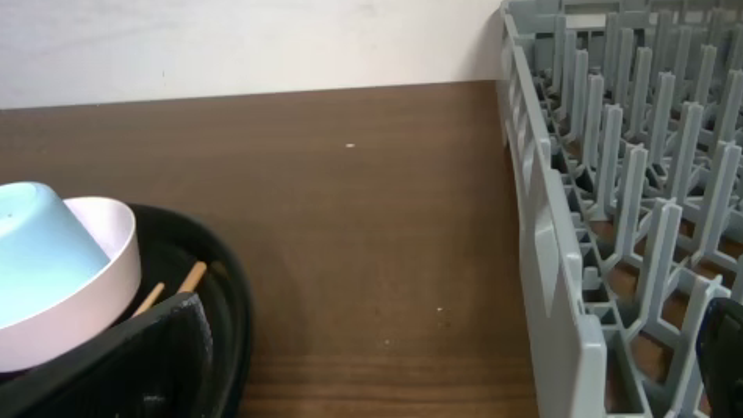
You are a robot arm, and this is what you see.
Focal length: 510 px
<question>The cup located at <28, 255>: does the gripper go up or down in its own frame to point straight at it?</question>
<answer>down</answer>
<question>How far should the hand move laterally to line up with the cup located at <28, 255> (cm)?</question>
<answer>23.5 cm left</answer>
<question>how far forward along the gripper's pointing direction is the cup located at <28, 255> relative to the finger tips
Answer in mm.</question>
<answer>about 155 mm</answer>
